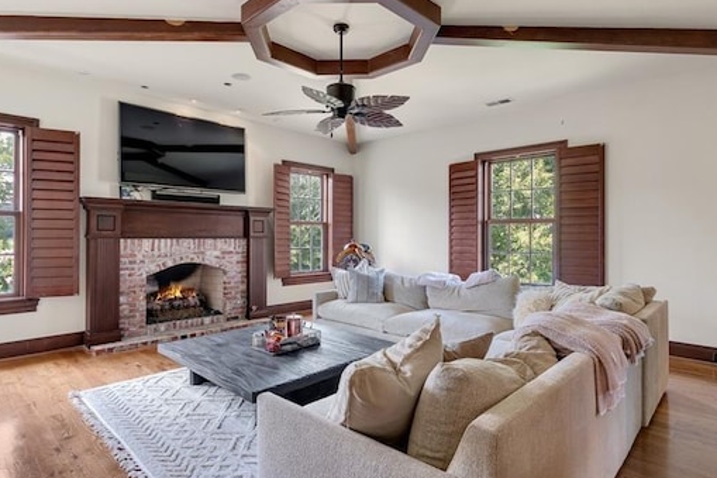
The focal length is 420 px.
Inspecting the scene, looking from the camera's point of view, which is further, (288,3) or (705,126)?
(705,126)

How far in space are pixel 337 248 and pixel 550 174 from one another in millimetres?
3306

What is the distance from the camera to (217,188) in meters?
5.26

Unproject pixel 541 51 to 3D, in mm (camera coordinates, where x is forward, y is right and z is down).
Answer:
(3527, 1555, -1595)

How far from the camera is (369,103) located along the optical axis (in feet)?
10.2

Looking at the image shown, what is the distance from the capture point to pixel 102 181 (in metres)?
4.44

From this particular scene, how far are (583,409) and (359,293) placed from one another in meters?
3.11

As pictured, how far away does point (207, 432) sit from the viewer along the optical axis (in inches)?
101

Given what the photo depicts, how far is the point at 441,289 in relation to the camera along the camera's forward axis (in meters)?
4.31

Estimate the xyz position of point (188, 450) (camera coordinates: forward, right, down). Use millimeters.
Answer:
(2355, -944, 1166)

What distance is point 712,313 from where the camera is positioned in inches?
155

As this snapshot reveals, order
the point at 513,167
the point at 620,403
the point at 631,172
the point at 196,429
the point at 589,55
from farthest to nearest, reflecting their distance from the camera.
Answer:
the point at 513,167 → the point at 631,172 → the point at 589,55 → the point at 196,429 → the point at 620,403

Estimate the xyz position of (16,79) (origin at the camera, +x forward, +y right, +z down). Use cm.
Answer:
(389, -325, -151)

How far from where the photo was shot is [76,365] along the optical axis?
380cm

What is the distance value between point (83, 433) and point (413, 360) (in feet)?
7.47

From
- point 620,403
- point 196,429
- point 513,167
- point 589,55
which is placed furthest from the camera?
point 513,167

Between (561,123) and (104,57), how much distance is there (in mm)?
4750

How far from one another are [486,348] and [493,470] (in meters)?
0.71

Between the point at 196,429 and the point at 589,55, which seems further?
the point at 589,55

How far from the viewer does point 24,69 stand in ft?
12.9

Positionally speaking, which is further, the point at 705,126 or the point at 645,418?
the point at 705,126

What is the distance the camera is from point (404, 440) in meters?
1.40

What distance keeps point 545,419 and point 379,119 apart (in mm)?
2631
